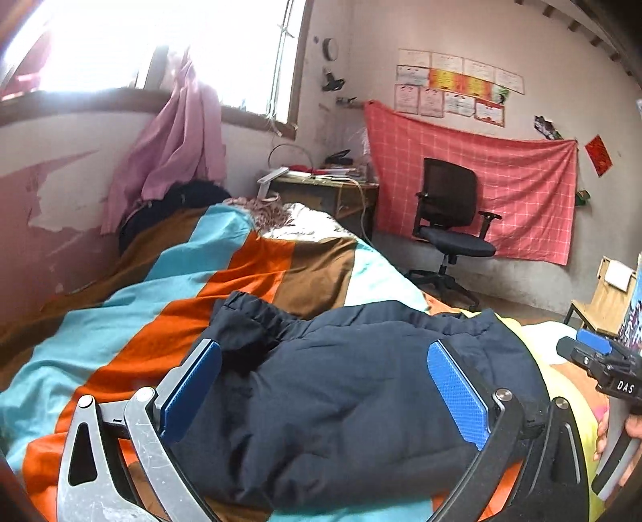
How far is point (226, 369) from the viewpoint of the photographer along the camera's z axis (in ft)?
0.779

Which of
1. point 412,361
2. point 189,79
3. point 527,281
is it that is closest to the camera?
point 412,361

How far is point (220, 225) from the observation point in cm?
56.0

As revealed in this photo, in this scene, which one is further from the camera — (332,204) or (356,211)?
(356,211)

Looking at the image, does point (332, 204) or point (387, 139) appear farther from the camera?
point (387, 139)

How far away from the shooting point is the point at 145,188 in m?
0.517

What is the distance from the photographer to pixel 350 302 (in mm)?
559

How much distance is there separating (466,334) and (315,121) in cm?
151.8

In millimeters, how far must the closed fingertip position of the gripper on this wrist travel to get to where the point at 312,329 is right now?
189

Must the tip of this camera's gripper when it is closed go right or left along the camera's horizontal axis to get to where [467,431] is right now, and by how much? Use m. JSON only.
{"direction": "right", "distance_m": 0.053}

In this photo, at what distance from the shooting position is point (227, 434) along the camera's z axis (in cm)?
18.1

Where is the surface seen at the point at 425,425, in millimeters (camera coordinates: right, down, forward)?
(102, 159, 193)

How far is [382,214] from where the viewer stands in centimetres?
187.3

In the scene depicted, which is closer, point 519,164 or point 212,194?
point 212,194

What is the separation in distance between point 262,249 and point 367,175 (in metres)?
1.468

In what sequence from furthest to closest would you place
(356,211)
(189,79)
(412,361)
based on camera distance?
(356,211) > (189,79) > (412,361)

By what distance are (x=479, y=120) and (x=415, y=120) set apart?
1.785 ft

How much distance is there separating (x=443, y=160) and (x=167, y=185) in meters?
1.702

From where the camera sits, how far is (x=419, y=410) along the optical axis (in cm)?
20.3

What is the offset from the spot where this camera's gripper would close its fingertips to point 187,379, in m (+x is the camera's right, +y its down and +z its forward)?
(-0.051, 0.008, -0.055)

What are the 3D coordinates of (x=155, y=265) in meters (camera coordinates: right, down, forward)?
(-0.354, -0.003, 0.429)

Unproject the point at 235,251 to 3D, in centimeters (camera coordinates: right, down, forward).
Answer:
(-20.5, -3.5, 54.5)

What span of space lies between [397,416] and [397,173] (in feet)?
5.986

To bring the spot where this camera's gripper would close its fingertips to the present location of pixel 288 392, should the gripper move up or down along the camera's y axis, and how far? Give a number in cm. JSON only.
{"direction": "down", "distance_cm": 9.3}

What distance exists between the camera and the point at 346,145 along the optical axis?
72.33 inches

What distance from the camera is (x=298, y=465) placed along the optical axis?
0.557ft

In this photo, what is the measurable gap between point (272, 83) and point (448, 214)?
1.416 meters
